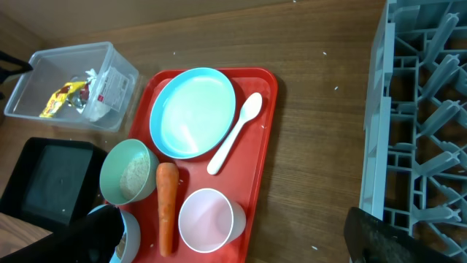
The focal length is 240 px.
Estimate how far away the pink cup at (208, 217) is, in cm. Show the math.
Actual size: about 7.7 cm
Opposite edges: (193, 192), (224, 244)
Size in pixels = sqrt((224 - 193)^2 + (244 - 192)^2) = 61 px
Depth = focal length * actual size / size in pixels = 240 * 7.7 / 61 = 30.3 cm
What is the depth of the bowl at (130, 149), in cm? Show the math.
Actual size: about 12.1 cm
Opposite edges: (125, 203), (133, 139)
Size in pixels = sqrt((133 - 125)^2 + (203 - 139)^2) = 64 px
Depth = focal length * actual size / size in pixels = 240 * 12.1 / 64 = 45.4 cm
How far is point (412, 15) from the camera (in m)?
0.318
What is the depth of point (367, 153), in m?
0.297
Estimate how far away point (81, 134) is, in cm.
58.6
